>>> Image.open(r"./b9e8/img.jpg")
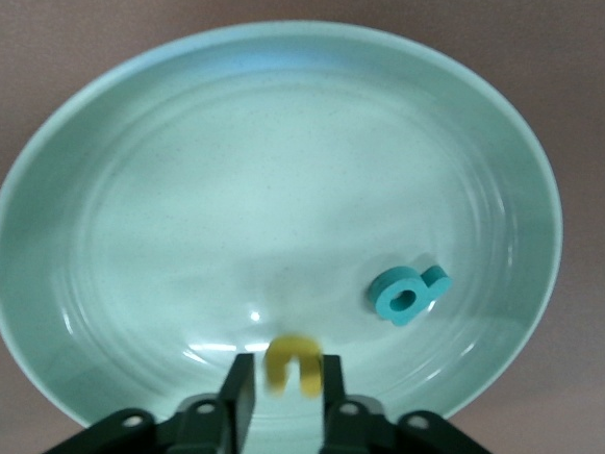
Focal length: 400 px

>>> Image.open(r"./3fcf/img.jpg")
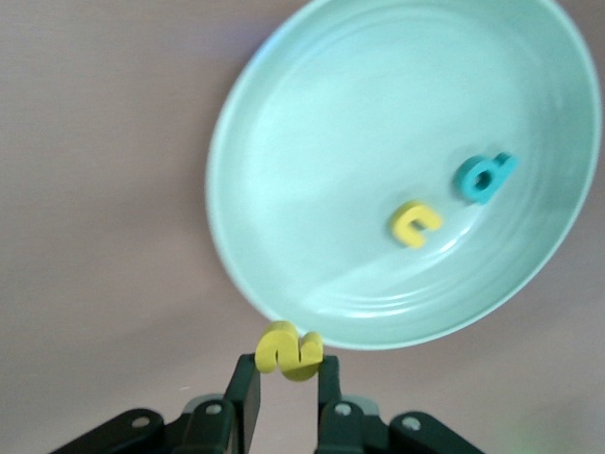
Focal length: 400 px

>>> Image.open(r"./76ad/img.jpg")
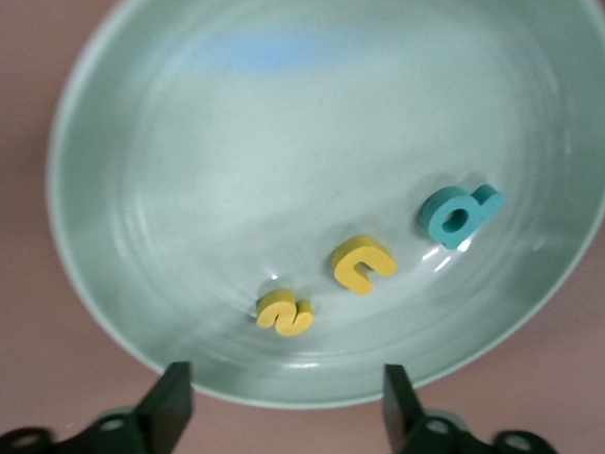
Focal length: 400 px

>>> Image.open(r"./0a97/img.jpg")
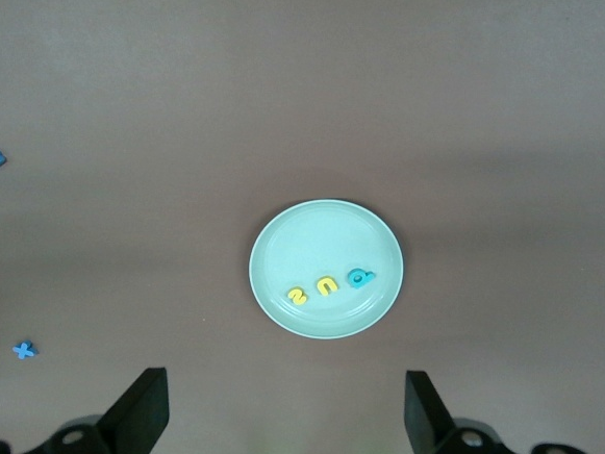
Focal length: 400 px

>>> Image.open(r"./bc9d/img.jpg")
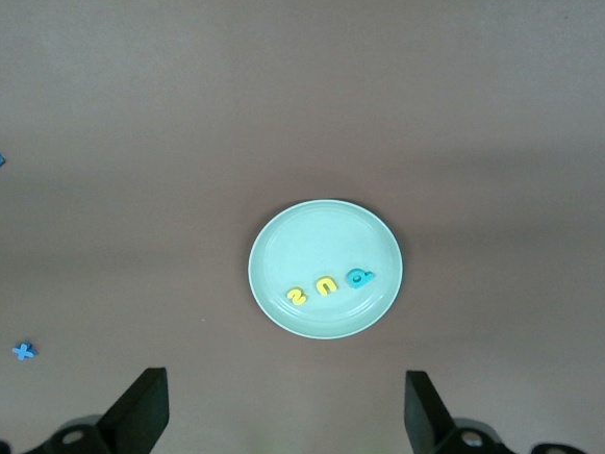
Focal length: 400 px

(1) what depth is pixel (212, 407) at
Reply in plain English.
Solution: 62.8 cm.
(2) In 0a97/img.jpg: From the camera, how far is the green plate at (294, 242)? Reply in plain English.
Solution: About 52.8 cm.
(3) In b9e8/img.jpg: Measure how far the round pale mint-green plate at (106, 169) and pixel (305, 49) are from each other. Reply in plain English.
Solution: roughly 7.3 cm
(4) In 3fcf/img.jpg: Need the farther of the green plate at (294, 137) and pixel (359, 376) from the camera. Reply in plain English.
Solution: pixel (359, 376)
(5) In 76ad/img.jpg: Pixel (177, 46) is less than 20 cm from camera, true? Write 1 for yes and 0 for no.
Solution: 1
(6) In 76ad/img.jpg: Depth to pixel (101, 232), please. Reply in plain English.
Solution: Approximately 14.0 cm.
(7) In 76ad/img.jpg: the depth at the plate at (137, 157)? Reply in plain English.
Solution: Around 13.7 cm.
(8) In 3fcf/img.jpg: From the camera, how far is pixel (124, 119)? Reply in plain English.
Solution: That's 18.8 cm.
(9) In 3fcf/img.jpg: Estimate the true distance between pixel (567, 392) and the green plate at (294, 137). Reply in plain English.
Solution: The distance is about 32.7 cm.
